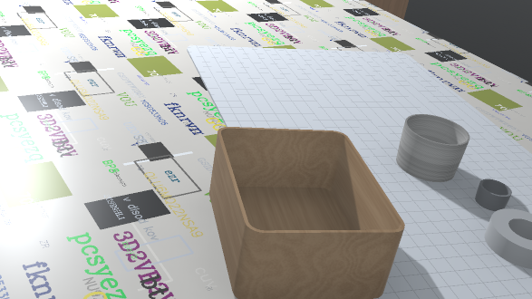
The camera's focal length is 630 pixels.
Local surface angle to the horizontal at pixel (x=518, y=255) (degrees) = 90
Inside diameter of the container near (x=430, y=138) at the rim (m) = 0.063
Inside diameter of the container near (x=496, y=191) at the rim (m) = 0.027
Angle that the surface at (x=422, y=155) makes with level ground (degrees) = 87
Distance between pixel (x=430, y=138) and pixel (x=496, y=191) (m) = 0.093
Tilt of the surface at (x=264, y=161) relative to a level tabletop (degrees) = 90
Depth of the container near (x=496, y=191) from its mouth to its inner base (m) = 0.016
